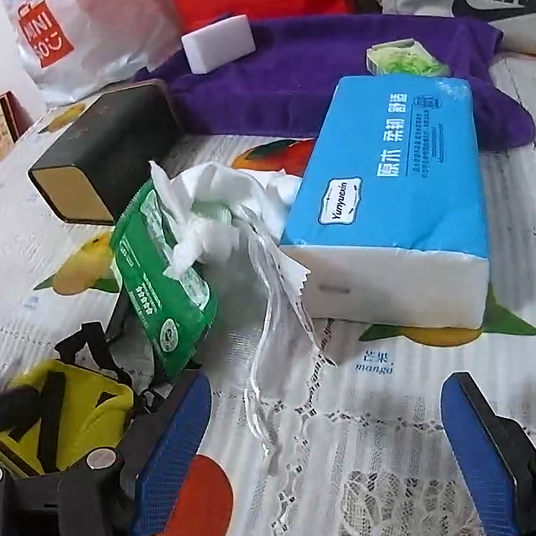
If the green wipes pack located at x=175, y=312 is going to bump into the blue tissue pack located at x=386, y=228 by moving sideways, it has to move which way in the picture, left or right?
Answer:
right
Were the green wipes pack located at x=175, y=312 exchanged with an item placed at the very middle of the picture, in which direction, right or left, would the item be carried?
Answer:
left
